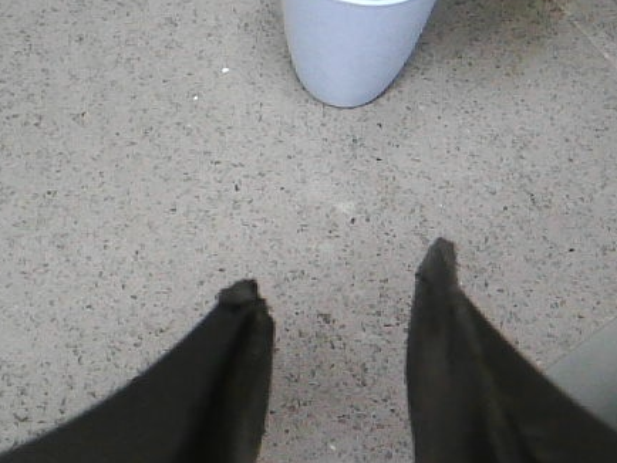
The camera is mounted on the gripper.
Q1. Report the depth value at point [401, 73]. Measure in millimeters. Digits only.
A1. 396

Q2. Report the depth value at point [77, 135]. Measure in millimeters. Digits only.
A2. 371

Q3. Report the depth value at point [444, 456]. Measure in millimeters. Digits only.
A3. 102

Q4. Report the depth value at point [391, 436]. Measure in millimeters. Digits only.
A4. 322

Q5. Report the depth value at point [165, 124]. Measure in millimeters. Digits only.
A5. 376

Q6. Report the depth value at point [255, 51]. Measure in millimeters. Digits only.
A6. 396

